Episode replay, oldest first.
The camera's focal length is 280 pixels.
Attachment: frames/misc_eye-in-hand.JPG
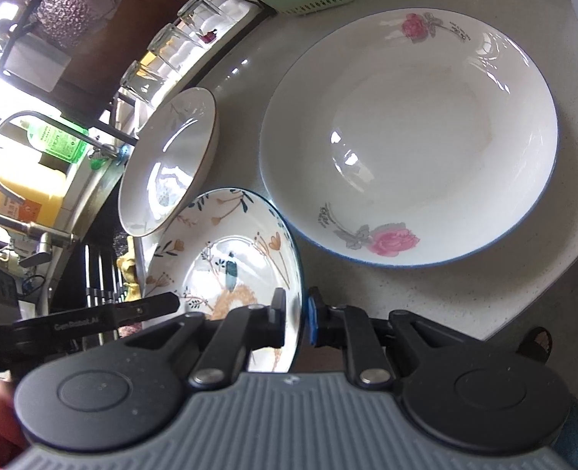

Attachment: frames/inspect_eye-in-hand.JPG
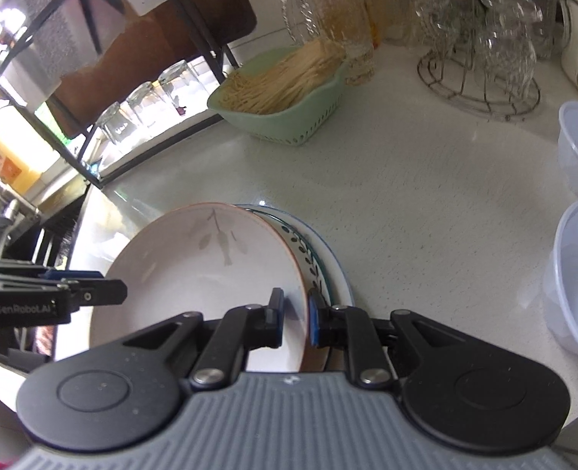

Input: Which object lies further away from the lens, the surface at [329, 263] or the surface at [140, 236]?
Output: Probably the surface at [140, 236].
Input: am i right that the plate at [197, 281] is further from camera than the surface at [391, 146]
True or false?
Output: false
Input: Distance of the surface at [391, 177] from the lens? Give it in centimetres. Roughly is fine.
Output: Around 23 centimeters.
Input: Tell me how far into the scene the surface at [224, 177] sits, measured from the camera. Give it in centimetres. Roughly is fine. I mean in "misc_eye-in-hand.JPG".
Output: 27 centimeters, roughly.
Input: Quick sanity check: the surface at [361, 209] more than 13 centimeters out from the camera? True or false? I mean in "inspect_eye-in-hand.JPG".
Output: true
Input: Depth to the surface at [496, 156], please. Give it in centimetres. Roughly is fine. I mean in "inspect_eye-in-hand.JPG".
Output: It's 21 centimeters away.
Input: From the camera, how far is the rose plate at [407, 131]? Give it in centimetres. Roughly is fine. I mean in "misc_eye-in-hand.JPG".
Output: Maybe 18 centimeters.
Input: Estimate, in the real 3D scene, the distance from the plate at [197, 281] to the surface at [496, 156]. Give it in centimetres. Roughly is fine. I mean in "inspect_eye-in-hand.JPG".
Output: Roughly 28 centimeters in a straight line.
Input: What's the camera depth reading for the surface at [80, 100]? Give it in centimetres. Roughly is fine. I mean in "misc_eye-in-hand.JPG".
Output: 33 centimeters.
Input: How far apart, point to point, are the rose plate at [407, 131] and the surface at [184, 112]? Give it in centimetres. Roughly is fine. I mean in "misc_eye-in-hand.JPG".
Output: About 27 centimeters, straight-line.
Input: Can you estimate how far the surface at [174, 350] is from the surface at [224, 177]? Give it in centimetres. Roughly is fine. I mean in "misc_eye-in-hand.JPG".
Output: It comes to 22 centimeters.
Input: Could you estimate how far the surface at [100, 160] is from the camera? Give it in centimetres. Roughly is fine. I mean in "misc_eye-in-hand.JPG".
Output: The depth is 52 centimeters.
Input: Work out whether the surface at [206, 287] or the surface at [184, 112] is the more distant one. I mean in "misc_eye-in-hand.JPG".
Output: The surface at [184, 112].
